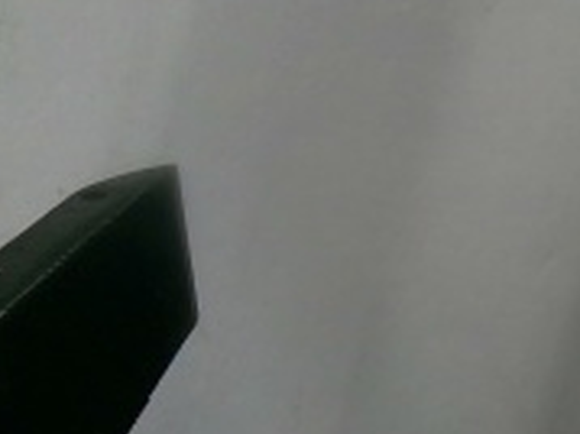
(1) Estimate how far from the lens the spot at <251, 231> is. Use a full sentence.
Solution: The scene depth at the spot at <251, 231> is 0.175 m.
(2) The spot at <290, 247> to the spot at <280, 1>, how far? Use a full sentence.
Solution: The distance separating the spot at <290, 247> and the spot at <280, 1> is roughly 0.059 m.
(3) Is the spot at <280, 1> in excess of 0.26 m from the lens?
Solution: No.
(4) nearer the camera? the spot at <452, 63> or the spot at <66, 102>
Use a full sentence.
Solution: Measured from the camera, the closer of the spot at <452, 63> and the spot at <66, 102> is the spot at <452, 63>.
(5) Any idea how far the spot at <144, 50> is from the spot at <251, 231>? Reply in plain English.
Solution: Straight-line distance, the spot at <144, 50> to the spot at <251, 231>: 0.051 m.
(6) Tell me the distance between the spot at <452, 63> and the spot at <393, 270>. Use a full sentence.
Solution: The real-world distance between the spot at <452, 63> and the spot at <393, 270> is approximately 0.051 m.
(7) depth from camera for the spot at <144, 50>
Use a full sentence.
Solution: The distance between the lens and the spot at <144, 50> is 0.179 m.
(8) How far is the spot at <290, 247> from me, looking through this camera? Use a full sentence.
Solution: In this image, the depth of the spot at <290, 247> is roughly 0.172 m.
